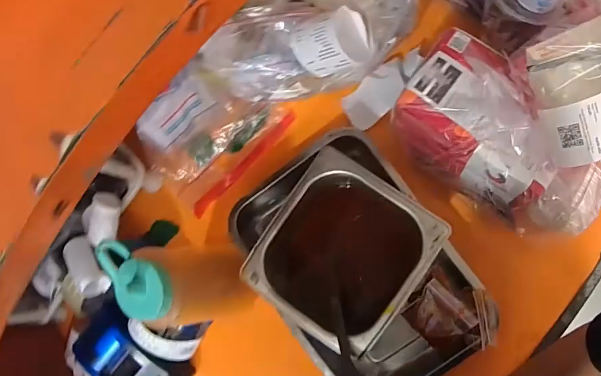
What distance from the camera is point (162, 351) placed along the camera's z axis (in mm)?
489

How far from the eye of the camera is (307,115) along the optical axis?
54.8 cm

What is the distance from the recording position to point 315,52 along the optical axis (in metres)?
0.344

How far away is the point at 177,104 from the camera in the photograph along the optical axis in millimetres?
524

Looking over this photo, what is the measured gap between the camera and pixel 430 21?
521mm

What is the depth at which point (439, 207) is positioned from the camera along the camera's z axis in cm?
49.9

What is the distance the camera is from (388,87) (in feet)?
1.663

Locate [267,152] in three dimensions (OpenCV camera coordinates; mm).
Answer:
(-44, -47, 556)

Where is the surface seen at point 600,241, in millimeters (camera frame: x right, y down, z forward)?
(375, 81, 427)

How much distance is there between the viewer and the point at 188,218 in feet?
1.918

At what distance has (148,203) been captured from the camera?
60.3 cm
